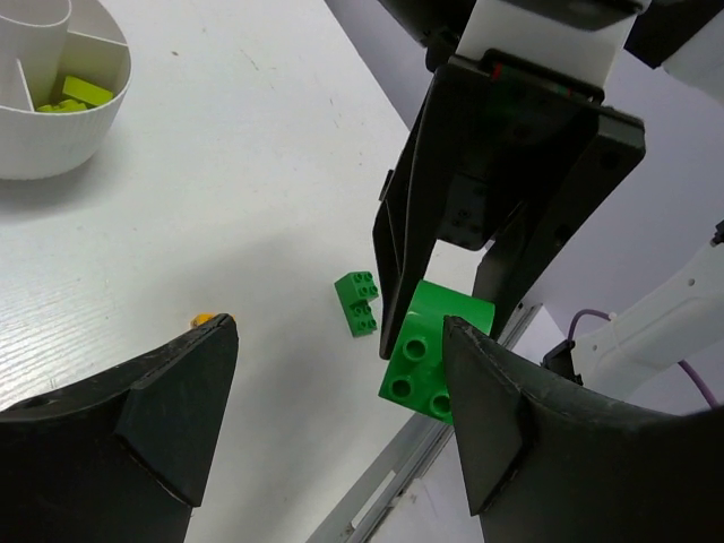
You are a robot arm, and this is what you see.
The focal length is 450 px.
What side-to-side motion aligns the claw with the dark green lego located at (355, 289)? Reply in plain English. Measured sideways from the fingers, the position of the dark green lego located at (355, 289) is 0.6 centimeters right.
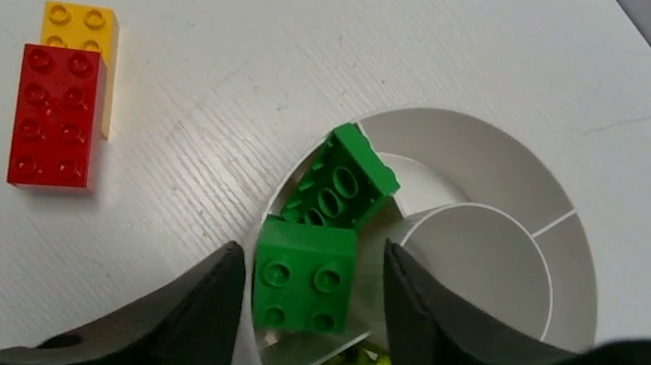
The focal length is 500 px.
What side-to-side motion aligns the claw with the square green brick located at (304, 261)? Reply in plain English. Measured sideways from the fingers, the position of the square green brick located at (304, 261) is 0.3 centimeters left.
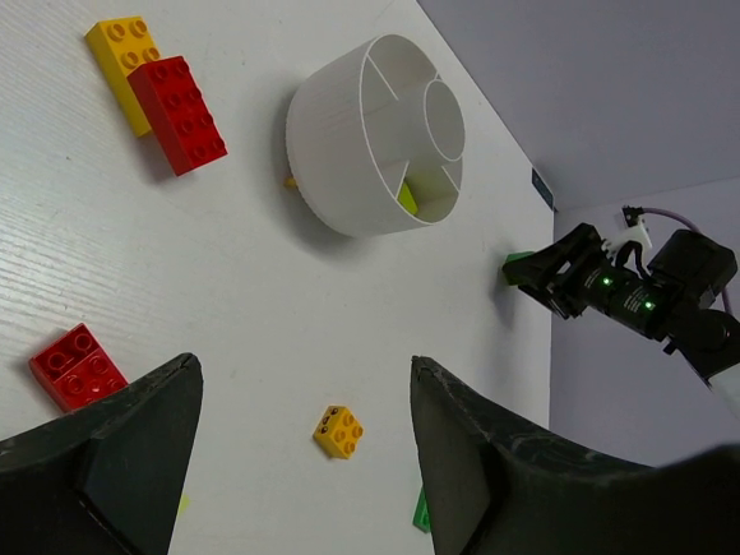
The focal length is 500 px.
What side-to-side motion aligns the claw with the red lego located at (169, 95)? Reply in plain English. Measured sideways from the fingers, the position of the red lego located at (169, 95) is 8.5 centimeters left.
